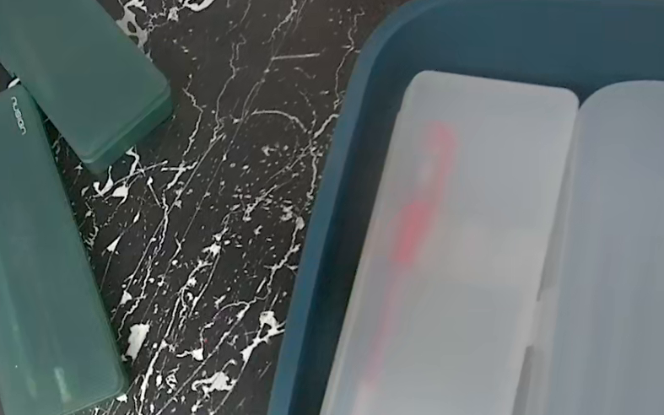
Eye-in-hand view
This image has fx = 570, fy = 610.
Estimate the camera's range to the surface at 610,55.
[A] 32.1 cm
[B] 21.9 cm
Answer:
A
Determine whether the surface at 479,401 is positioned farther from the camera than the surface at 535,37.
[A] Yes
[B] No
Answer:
B
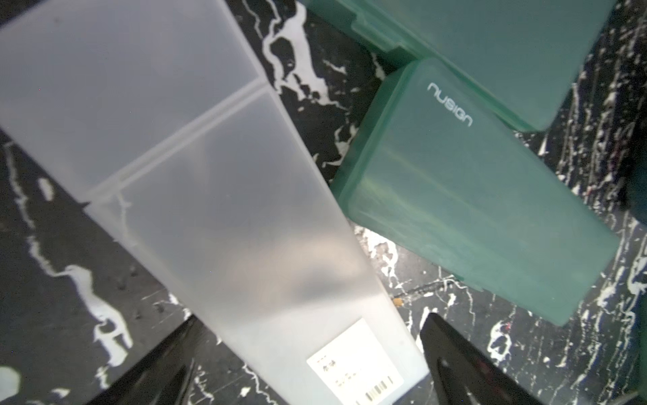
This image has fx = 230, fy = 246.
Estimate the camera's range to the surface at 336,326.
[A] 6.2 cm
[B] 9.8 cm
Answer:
B
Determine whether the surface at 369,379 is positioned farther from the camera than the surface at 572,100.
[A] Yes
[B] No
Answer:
B
